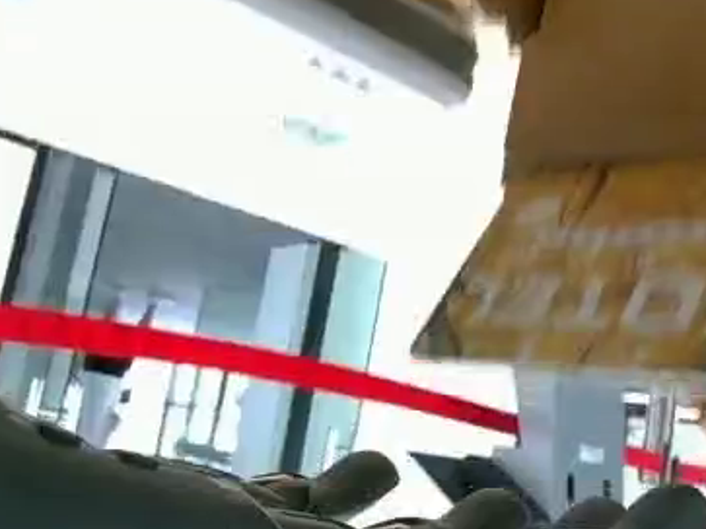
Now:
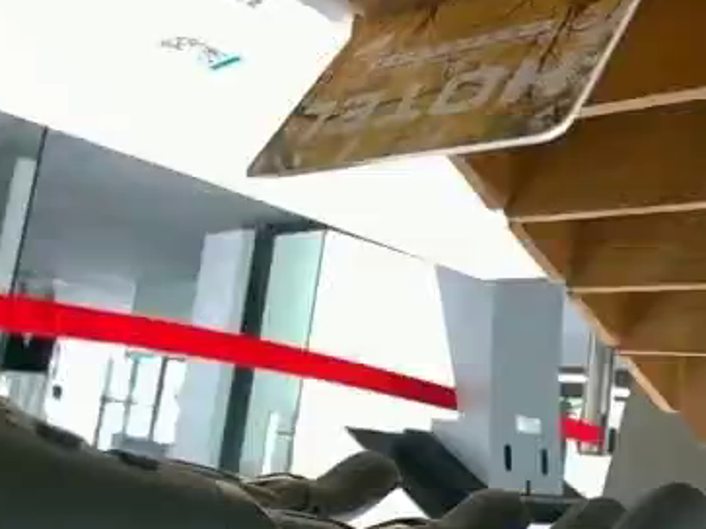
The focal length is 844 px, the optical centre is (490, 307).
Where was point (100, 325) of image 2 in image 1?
[170, 346]
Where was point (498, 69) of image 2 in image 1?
[698, 279]
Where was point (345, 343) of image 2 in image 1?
[406, 368]
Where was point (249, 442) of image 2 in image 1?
[309, 455]
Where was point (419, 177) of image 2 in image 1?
hidden
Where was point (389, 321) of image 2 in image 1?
hidden
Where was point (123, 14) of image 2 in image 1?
[234, 95]
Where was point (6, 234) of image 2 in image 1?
[82, 253]
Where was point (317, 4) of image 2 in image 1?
[431, 92]
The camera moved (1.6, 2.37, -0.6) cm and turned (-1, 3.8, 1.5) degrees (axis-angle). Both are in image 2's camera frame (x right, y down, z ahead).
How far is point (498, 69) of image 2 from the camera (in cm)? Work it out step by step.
In image 1: (698, 279)
Lens distortion: small
With the camera's turn undone = (698, 279) rotated by (1, -3.8, -1.5) degrees = (639, 260)
Parallax in y = 260 - 69 = 191 px
Pixels from centre = 260 - 307 = -47 px
Depth = (focal length * move down - pixels from centre * move ahead) / parallax = (844 * 2.37 - (-47) * (-0.6)) / 191 = (2000.28 - 28.2) / 191 = 1972.08 / 191 = 10.3 cm
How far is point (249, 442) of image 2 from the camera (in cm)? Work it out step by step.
In image 1: (309, 455)
Lens distortion: small
With the camera's turn undone = (309, 455) rotated by (1, -3.8, -1.5) degrees = (254, 448)
Parallax in y = 448 - 442 = 6 px, too small to triangulate
Depth by eye: about 380.4 cm
